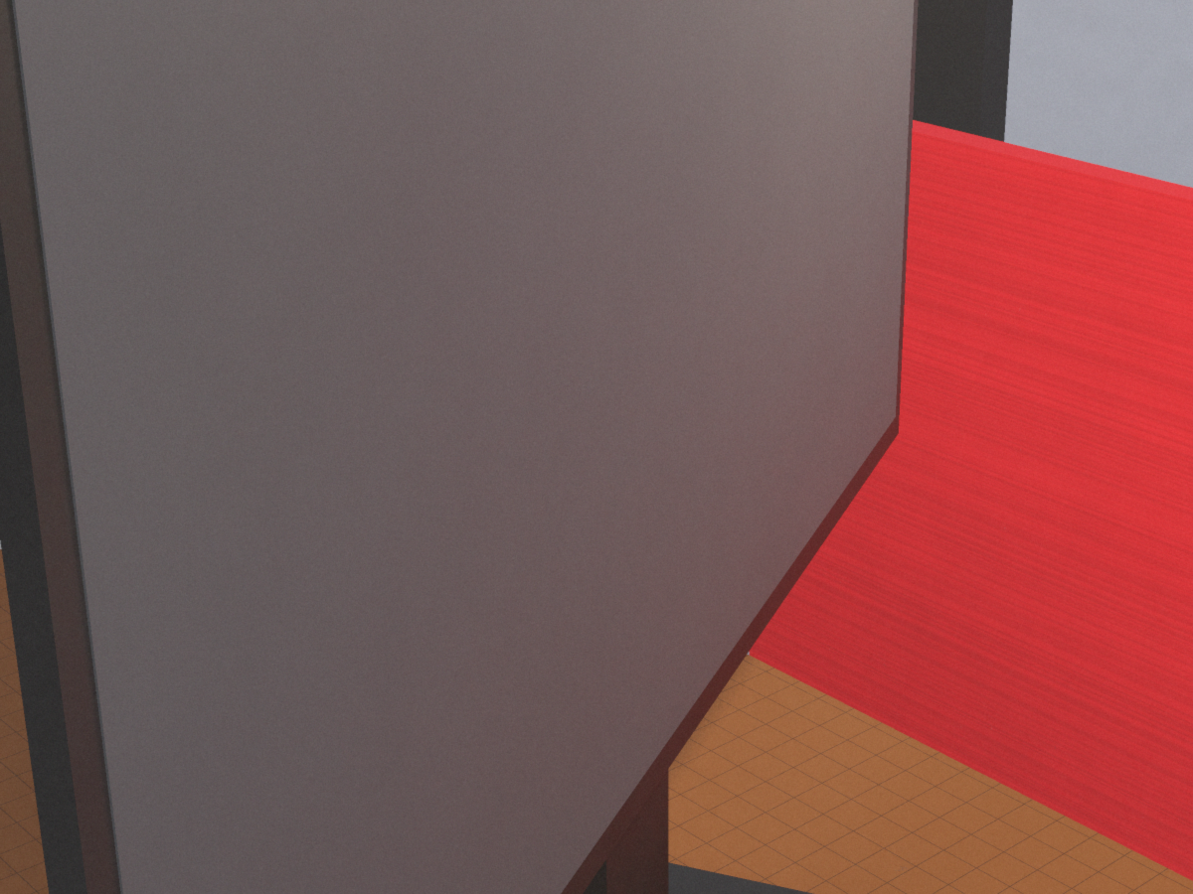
farther from viewpoint the spot at pixel (1122, 744) vs the spot at pixel (672, 850)	The spot at pixel (1122, 744).
farther from viewpoint the spot at pixel (252, 16) vs the spot at pixel (434, 44)	The spot at pixel (434, 44).
the spot at pixel (542, 866) distance from lens	22.3 inches.
distance between the spot at pixel (1122, 744) and the spot at pixel (252, 16)	40.1 inches.
